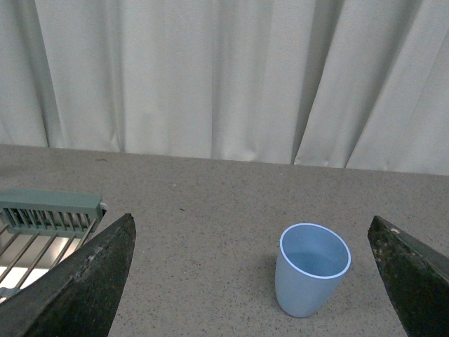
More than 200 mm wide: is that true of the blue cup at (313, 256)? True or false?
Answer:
False.
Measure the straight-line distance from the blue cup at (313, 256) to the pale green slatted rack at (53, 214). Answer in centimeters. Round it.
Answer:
Somewhere around 43 cm.
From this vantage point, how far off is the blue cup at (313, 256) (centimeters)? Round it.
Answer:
36 cm or so.
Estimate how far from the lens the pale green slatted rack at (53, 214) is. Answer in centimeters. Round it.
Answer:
48 cm from the camera.
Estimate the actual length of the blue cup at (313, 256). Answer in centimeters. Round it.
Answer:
Approximately 11 cm.
